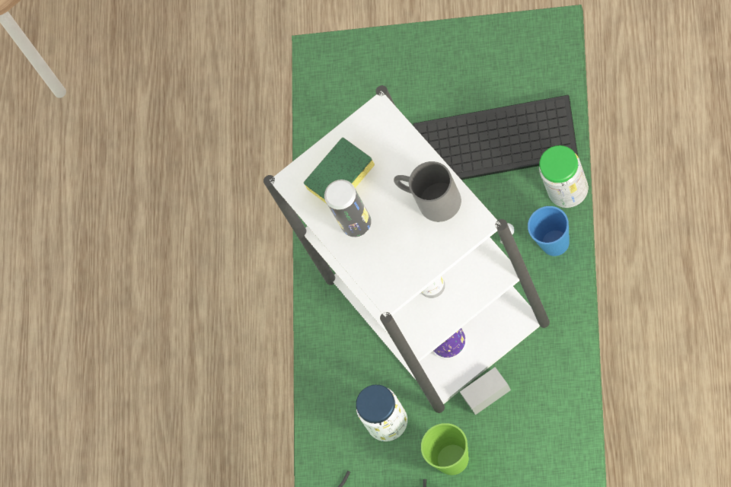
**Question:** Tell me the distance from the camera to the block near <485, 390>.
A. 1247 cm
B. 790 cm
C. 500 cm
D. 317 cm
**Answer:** C

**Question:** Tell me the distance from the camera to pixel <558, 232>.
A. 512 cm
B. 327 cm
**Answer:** A

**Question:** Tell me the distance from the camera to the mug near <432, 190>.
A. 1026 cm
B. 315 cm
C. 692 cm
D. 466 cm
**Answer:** D

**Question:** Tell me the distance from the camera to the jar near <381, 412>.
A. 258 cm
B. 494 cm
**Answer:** B

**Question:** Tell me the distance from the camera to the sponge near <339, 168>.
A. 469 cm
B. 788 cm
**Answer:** A

